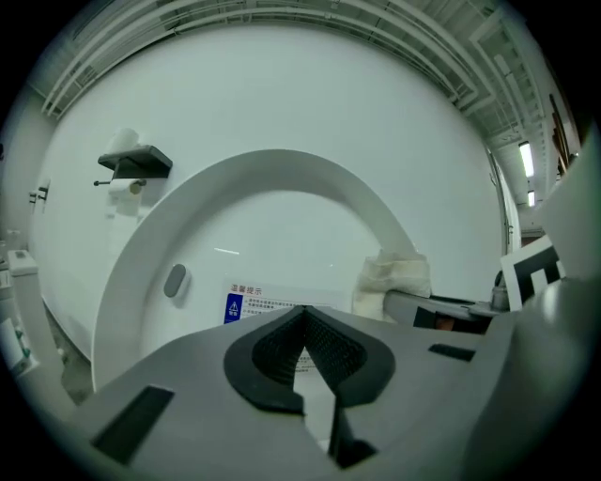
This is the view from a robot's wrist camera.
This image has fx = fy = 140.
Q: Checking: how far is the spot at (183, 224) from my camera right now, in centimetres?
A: 13.9 cm
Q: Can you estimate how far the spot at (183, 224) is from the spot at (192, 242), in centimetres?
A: 2.4 cm
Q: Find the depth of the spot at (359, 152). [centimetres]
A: 33.2 cm
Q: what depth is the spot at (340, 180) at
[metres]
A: 0.192 m
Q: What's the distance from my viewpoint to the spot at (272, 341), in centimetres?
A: 6.5 cm
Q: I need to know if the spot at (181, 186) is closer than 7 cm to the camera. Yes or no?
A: no
